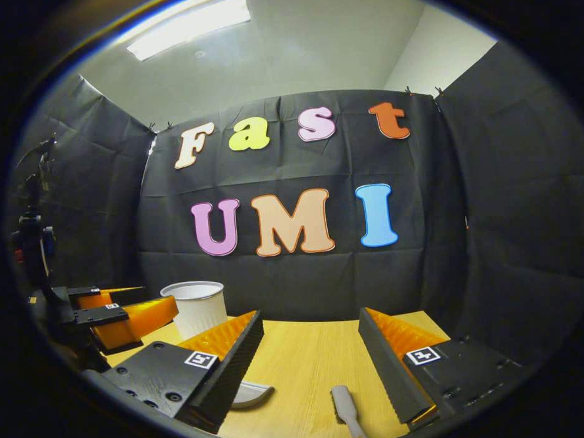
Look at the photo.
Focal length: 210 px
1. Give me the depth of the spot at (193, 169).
about 29.4in
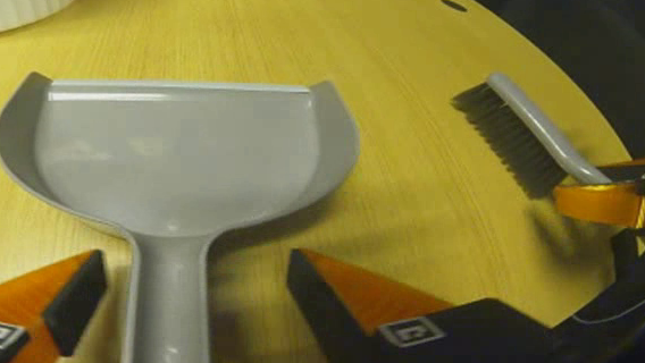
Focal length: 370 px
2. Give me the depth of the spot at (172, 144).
about 6.8in
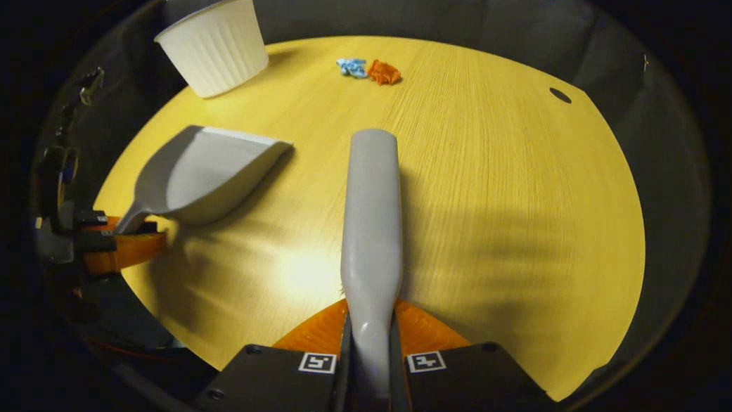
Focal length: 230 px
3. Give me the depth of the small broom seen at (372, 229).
about 4.6in
